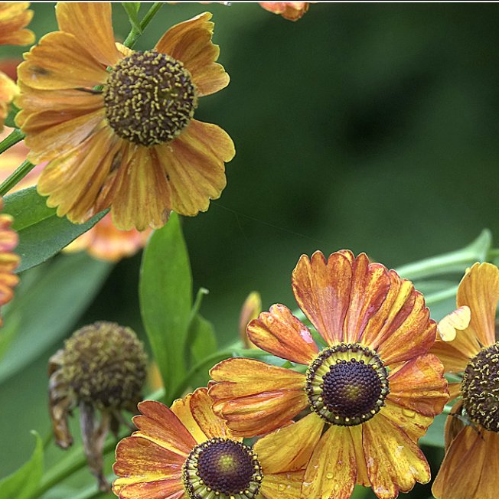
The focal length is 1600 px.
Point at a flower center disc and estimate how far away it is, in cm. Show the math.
Location: (148, 98)
Opposite edges: (132, 141), (166, 54)
Size in the image = √((166 - 132)² + (141 - 54)²) = 93 px
Physical size ≈ 1.9 cm
Depth = focal length × physical size / size in the image = 1600 × 1.9 / 93 = 32.7 cm
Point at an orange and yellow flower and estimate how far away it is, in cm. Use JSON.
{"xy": [340, 382], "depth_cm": 32.0}
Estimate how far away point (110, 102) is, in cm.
32.9
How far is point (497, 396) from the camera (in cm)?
33.7
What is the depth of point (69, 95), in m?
0.324
